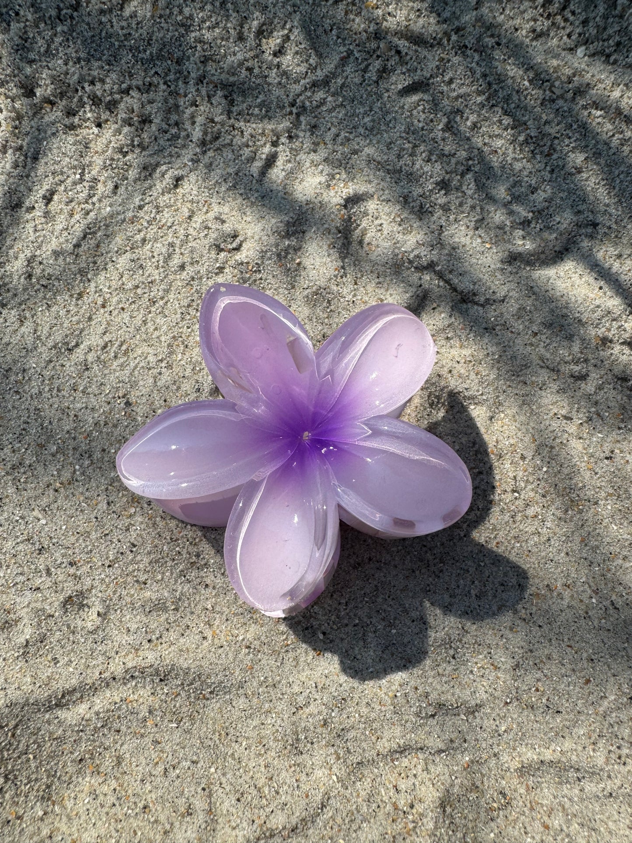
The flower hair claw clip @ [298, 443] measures 6.9cm across.
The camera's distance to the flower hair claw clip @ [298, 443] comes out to 17.0cm.
